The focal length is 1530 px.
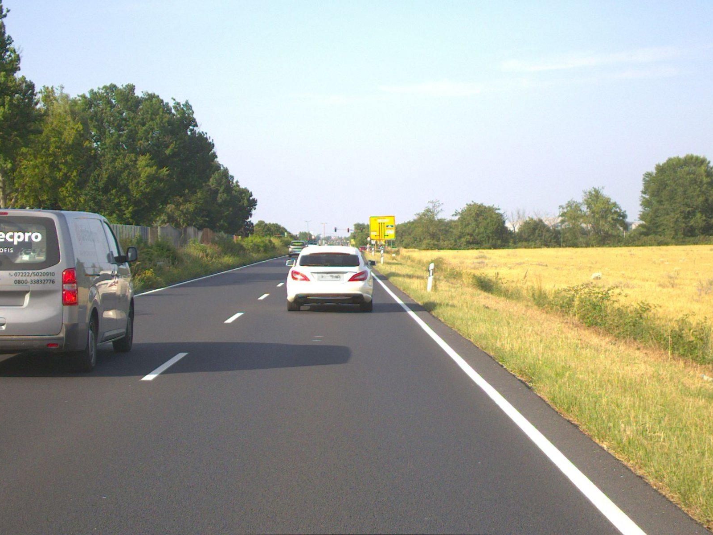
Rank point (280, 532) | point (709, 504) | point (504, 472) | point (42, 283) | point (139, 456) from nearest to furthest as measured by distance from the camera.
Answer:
1. point (280, 532)
2. point (709, 504)
3. point (504, 472)
4. point (139, 456)
5. point (42, 283)

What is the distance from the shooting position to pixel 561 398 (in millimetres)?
14635

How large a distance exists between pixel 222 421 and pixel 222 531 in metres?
4.99

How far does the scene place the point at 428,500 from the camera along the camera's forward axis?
9.18 m

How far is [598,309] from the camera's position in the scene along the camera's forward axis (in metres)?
41.9

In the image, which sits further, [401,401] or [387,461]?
[401,401]

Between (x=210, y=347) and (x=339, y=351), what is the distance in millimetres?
1999

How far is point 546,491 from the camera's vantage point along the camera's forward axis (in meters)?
9.42

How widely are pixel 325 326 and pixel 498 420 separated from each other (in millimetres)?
14209

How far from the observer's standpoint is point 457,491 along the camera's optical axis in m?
9.58

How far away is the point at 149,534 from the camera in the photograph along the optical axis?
8.18 metres

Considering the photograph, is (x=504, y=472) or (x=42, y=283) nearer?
(x=504, y=472)

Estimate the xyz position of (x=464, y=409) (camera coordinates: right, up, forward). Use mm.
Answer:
(992, -1302, 14060)

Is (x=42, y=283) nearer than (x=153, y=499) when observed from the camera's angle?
No

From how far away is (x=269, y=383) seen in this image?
16571mm

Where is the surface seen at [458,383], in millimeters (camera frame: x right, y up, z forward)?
(1118, -1262, 16797)

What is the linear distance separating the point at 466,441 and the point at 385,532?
12.4ft

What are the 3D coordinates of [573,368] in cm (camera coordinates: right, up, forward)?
(245, -113, 1723)

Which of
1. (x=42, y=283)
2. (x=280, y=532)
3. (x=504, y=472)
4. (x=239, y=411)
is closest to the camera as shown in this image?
(x=280, y=532)

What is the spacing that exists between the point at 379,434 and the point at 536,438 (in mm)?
1260

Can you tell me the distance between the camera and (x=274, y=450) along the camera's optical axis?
11.3 m

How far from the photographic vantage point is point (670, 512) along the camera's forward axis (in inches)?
346

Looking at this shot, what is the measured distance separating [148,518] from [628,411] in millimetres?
5972
